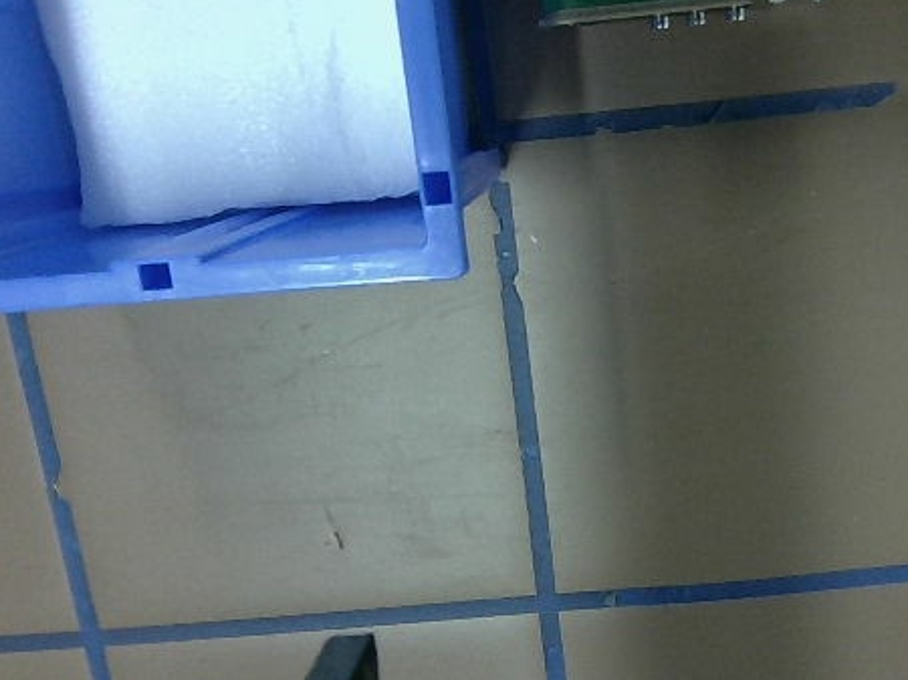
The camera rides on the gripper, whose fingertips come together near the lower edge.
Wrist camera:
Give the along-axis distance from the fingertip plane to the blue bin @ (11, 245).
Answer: Looks like 21.3cm.
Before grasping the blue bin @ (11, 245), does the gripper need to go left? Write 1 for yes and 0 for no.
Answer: 1
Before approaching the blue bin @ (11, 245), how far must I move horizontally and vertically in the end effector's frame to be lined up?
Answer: Move 23.9cm left and 6.3cm up.
